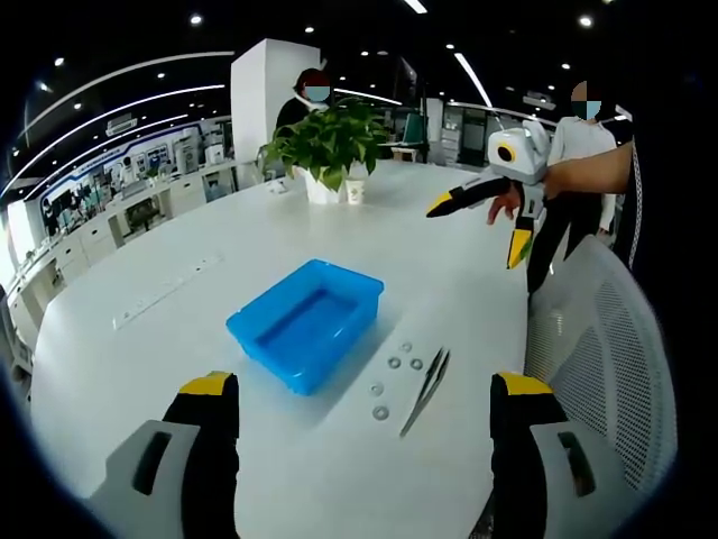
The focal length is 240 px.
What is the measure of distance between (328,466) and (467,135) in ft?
20.506

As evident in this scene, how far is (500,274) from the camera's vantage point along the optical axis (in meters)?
0.405

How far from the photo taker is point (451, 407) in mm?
204

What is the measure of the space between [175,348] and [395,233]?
0.500 meters

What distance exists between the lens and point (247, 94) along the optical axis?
254.1 cm

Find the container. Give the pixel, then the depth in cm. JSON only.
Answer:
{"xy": [304, 321], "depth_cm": 30.8}

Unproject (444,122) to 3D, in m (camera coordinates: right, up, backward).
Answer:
(1.992, 3.618, -4.778)

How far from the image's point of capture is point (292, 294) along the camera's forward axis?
0.319 m

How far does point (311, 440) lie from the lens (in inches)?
6.96

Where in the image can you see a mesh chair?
[606, 337]

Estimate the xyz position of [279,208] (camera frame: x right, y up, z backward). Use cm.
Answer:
(-27.3, 20.1, -72.0)

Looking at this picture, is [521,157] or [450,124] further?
[450,124]

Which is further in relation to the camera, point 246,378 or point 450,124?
point 450,124

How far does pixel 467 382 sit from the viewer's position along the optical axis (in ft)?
0.745

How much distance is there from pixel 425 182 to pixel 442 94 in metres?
5.244

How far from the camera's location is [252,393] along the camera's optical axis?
0.214 metres

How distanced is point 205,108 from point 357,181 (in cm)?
553.2

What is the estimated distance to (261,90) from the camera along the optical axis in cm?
238.4

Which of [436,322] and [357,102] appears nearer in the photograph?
[436,322]
